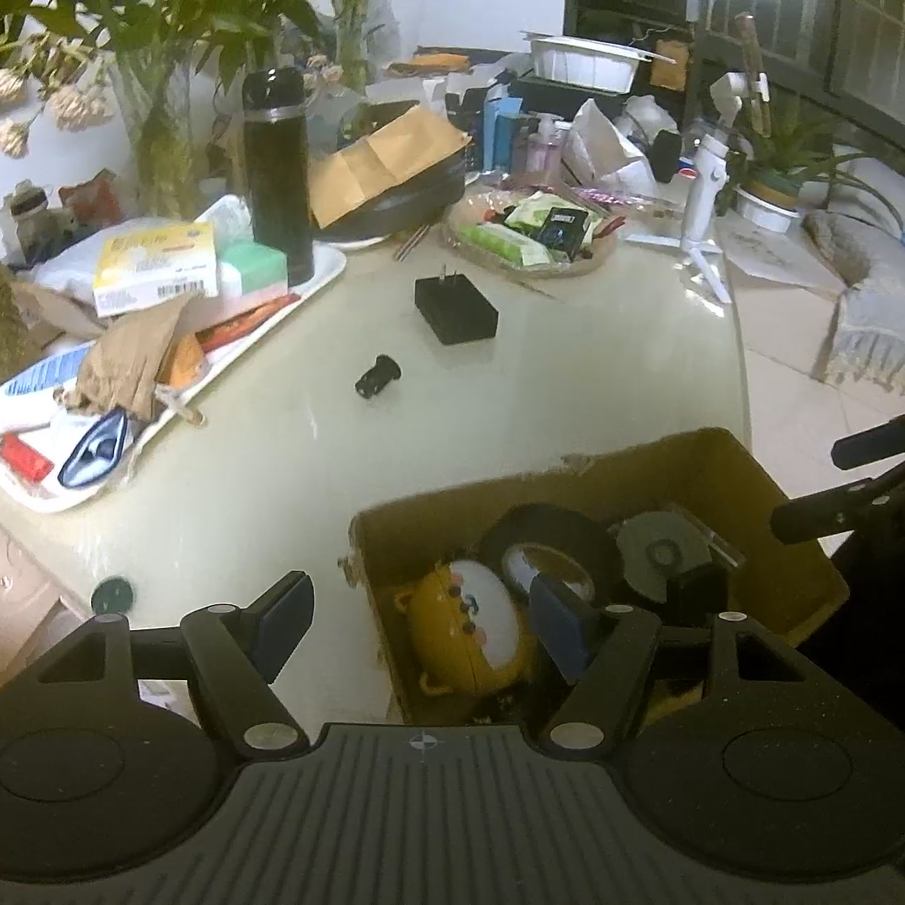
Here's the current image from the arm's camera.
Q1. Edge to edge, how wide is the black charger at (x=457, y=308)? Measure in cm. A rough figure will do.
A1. Roughly 7 cm.

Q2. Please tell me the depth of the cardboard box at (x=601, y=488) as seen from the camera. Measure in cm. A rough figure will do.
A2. Roughly 28 cm.

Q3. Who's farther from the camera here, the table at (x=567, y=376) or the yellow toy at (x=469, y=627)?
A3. The table.

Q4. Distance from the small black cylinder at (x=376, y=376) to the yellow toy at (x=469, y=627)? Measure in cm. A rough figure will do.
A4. Roughly 23 cm.

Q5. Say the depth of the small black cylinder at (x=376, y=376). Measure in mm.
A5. Roughly 404 mm.

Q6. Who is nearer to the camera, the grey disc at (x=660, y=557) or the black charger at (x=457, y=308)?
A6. The grey disc.

